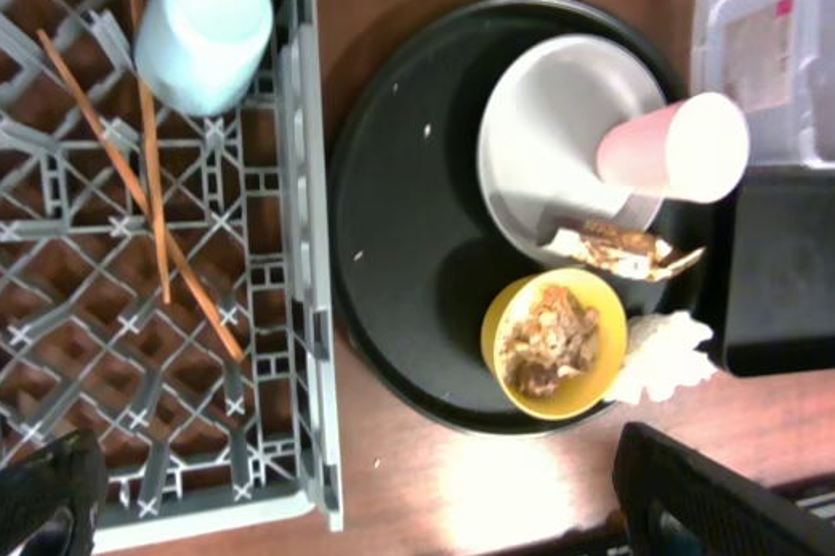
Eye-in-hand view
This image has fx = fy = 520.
Question: To centre the white napkin located at <667, 364>, which direction would be counterproductive to pan, right or left?
a: right b: left
Answer: b

Question: Is the white napkin located at <667, 364> more or less of a hazard to an arm working on the left side of the view than to one on the right?
a: more b: less
Answer: b

Question: If the photo were flipped vertically, which side would the bowl located at <580, 390> be on, right or left?
a: left b: right
Answer: b

